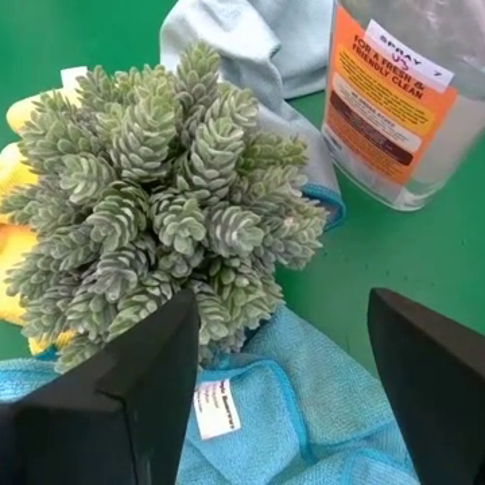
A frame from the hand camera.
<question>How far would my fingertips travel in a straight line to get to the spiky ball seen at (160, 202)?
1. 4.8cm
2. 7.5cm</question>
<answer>2. 7.5cm</answer>
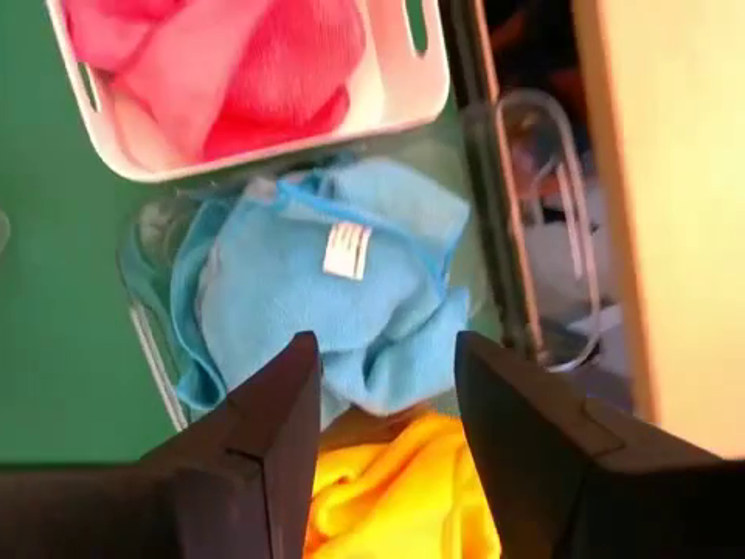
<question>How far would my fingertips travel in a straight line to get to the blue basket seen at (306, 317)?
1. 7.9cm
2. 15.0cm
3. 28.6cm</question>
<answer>2. 15.0cm</answer>
